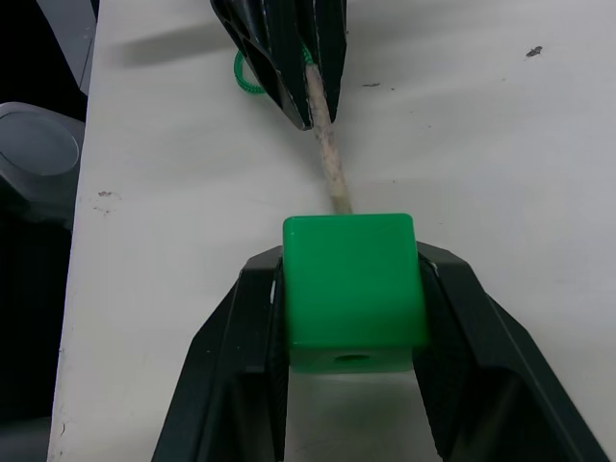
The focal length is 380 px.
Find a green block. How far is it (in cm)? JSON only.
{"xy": [353, 286], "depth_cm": 7.3}
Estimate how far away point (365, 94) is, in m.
0.12
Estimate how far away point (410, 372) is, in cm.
8.9
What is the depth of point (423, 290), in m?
0.07
